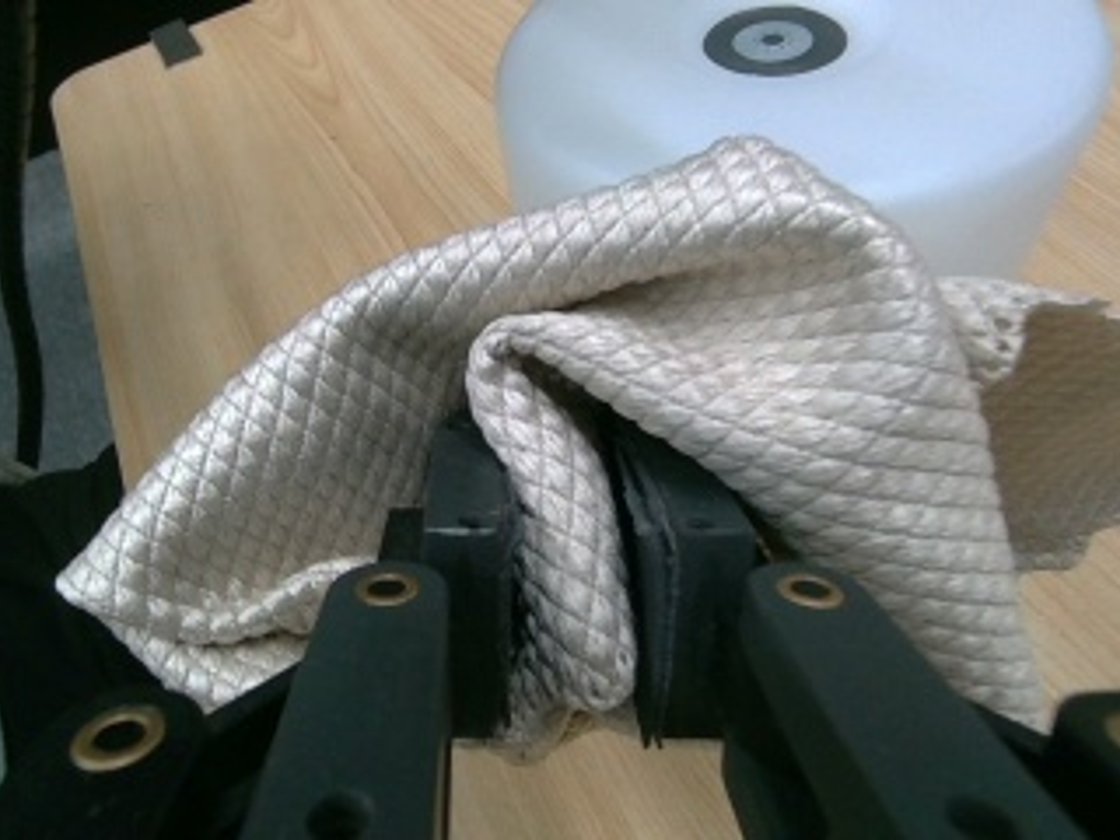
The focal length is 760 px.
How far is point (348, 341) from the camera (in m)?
0.08
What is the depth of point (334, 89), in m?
0.36
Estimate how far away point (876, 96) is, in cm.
10.1
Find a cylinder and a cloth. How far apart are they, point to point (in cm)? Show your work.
Cylinder: at (799, 106), depth ≈ 10.3 cm
Cloth: at (726, 316), depth ≈ 8.1 cm
Gap across the image ≈ 3.6 cm
Depth gap = 10.3 - 8.1 = 2.2 cm
Distance = √(gap across the image² + depth gap²) = √(3.6² + 2.2²) = 4.2 cm
